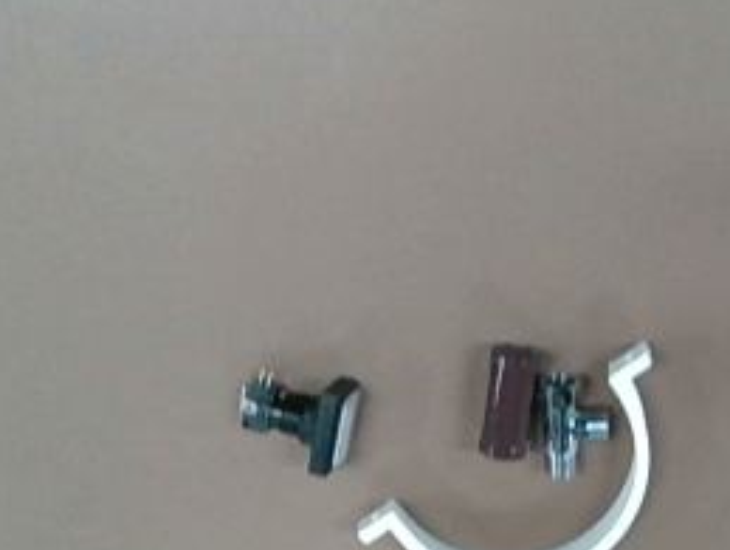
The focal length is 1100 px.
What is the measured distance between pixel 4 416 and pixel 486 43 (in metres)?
0.357

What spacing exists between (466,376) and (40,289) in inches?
9.81

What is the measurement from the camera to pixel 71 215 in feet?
2.094

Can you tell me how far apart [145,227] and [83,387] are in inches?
4.15

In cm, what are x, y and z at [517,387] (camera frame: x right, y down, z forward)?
(8.5, 6.3, 60.4)

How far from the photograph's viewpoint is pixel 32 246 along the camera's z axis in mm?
646

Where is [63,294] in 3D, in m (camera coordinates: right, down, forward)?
(-0.171, 0.011, 0.650)

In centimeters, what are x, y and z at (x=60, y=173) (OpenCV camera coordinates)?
(-16.8, -5.7, 63.3)

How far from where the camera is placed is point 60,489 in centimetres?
67.9

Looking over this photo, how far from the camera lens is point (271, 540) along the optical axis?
26.32 inches

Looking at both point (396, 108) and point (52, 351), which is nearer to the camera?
point (396, 108)

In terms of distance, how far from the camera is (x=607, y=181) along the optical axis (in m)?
0.592

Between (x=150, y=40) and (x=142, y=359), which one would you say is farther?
(x=142, y=359)

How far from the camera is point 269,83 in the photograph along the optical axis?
1.986 feet

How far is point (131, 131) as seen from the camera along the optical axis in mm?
622

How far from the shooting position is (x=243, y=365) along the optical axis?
25.40 inches

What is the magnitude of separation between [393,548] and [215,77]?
29.3 centimetres

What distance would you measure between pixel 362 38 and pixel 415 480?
257 millimetres

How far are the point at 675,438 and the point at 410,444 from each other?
15.5 cm

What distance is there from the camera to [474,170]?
0.601m
